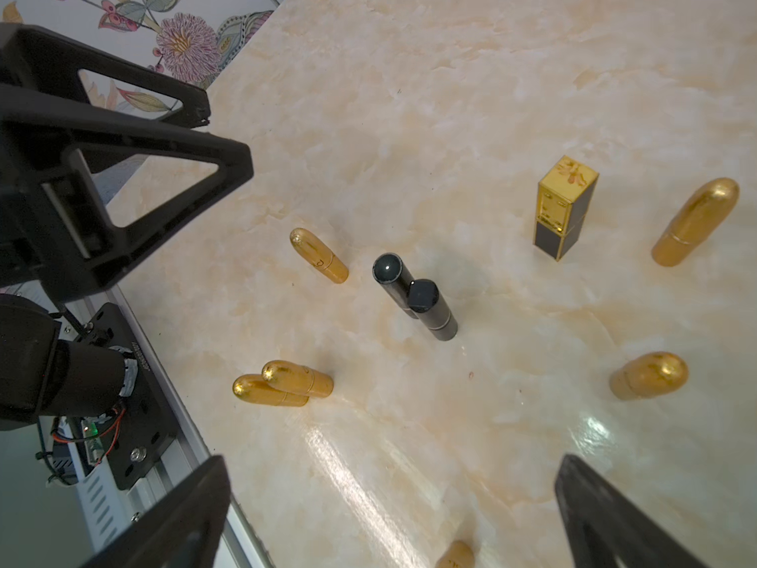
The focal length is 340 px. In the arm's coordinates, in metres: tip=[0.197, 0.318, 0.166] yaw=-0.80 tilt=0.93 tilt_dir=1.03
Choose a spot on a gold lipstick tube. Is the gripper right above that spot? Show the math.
Gold lipstick tube: pixel (711, 203)
Where the gripper would land: (467, 463)
Gap right in the picture ≈ 0.142 m
Gap up in the picture ≈ 0.115 m
Picture right, in the arm's axes = (cos(yaw), sin(yaw)) = (cos(-0.80), sin(-0.80)) = (0.697, -0.717)
Picture up, in the arm's axes = (-sin(yaw), cos(yaw)) = (0.717, 0.697)
Move = gap right × picture right + gap up × picture up = 0.142 × (0.697, -0.717) + 0.115 × (0.717, 0.697) = (0.181, -0.022) m
Goal = tip + move = (0.197, 0.318) + (0.181, -0.022) = (0.378, 0.296) m
Distance to move = √(0.181² + (-0.022)²) = 0.182 m
Lined up (within 0.02 m)? 0.182 ≥ 0.02, so no
